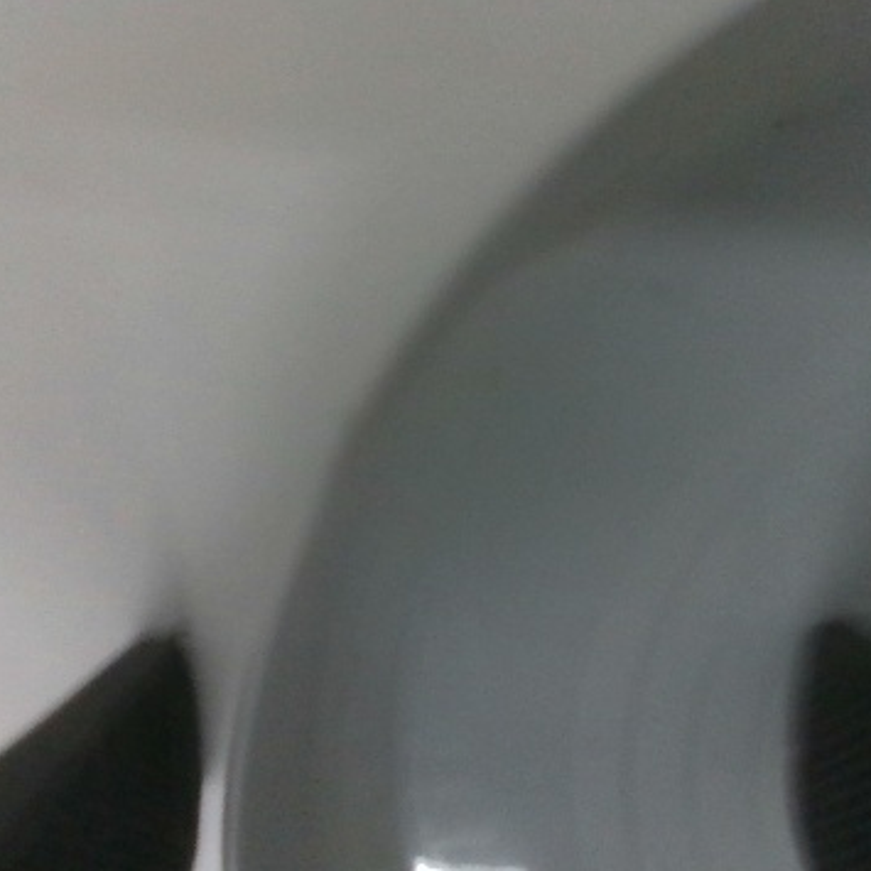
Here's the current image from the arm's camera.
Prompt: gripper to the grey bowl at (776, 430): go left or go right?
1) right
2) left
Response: 1

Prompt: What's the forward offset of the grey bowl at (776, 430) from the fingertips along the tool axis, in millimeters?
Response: 10 mm.

